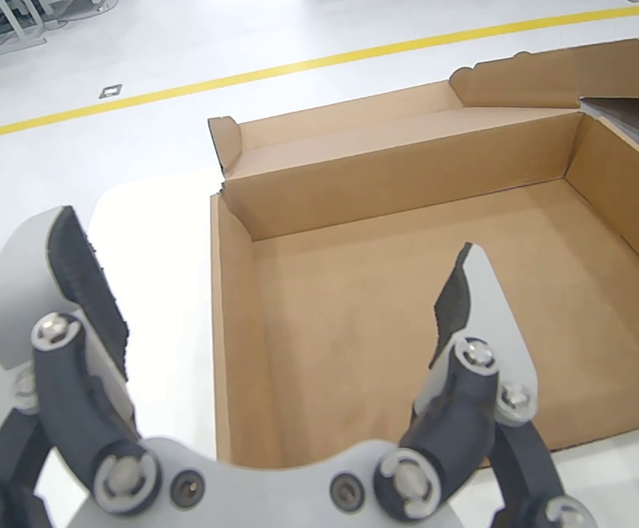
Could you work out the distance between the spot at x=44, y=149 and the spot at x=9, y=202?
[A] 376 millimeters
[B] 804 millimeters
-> [A]
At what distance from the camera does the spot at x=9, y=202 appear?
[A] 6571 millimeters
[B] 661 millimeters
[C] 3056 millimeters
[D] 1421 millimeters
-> [D]
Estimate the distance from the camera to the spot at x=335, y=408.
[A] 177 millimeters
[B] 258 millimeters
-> [B]
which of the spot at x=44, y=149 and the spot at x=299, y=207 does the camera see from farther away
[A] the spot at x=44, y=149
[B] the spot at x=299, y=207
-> [A]
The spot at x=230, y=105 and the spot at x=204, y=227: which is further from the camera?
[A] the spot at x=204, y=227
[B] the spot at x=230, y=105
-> [B]
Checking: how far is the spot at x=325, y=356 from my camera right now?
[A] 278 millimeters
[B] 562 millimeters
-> [A]
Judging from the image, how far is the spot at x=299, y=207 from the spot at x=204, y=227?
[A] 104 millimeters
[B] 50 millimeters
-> [A]
